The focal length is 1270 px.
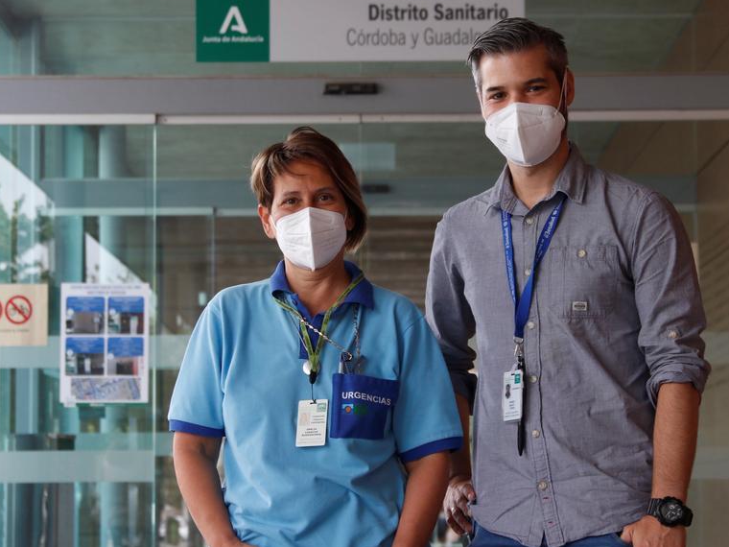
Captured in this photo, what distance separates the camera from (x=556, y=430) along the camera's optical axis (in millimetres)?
2235

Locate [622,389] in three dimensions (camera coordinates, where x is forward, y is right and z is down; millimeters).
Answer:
(2229, 454, 204)

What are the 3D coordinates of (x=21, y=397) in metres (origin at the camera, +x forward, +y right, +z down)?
(6.23, -1.68, 0.61)

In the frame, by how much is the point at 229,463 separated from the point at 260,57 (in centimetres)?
434

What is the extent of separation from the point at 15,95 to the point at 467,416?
4420 millimetres

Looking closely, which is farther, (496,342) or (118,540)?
(118,540)

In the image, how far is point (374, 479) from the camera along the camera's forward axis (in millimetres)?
2231

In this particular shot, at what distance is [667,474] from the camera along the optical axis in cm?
211

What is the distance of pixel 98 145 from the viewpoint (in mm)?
6323

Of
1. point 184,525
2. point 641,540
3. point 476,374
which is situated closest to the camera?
point 641,540

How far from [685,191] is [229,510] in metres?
4.36

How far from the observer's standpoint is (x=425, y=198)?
6193mm

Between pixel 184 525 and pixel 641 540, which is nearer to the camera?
pixel 641 540

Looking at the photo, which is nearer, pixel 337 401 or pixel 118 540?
pixel 337 401

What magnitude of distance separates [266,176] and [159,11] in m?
4.25

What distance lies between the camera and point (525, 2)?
20.9 feet

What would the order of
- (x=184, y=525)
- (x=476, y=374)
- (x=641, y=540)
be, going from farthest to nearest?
(x=184, y=525), (x=476, y=374), (x=641, y=540)

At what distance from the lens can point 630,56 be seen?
627 centimetres

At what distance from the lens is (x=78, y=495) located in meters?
6.14

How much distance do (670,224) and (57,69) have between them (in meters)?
4.69

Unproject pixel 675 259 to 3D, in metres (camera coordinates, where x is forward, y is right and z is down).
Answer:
(2.21, 0.54, -0.02)

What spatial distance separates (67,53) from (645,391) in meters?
4.73

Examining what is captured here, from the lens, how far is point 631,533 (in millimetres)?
2110
